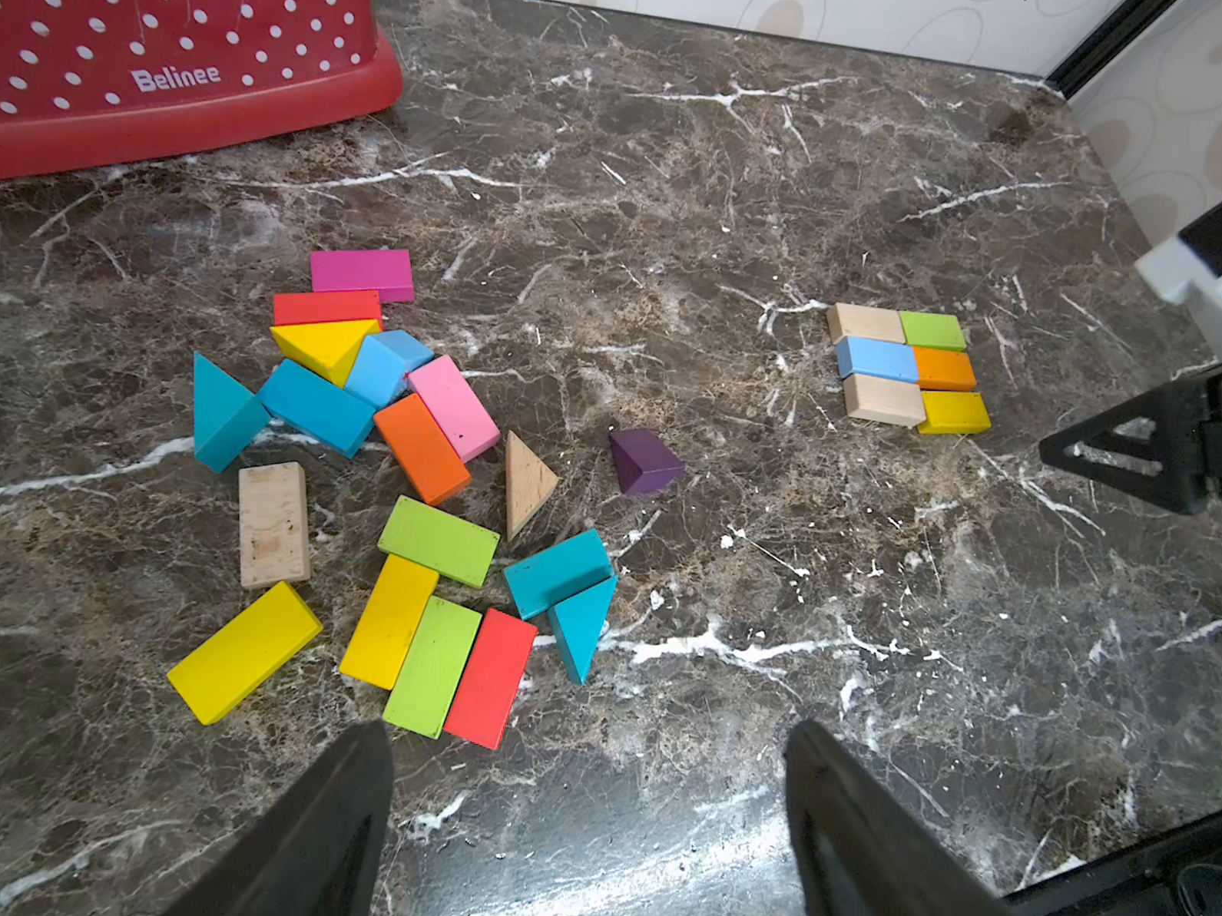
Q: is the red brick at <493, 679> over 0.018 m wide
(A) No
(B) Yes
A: B
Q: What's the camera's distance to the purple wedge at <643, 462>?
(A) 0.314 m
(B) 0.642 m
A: A
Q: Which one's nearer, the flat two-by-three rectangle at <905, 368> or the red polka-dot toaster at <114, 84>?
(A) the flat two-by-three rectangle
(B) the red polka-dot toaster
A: B
